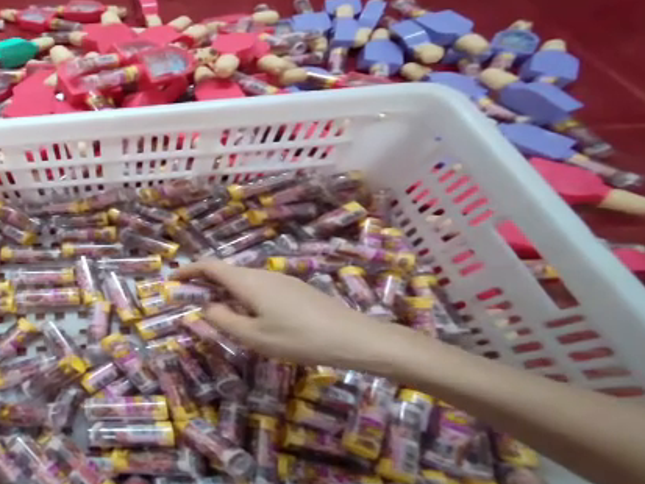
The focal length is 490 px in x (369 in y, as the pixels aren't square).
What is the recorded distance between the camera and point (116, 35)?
0.57 metres

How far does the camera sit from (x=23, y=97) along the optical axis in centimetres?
51.4

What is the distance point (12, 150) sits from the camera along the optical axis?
40.7 centimetres

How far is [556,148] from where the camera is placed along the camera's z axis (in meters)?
0.77

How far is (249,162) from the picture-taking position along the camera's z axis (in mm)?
563

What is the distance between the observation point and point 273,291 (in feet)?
1.16

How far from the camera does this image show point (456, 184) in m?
0.54

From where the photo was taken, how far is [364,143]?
0.58 m
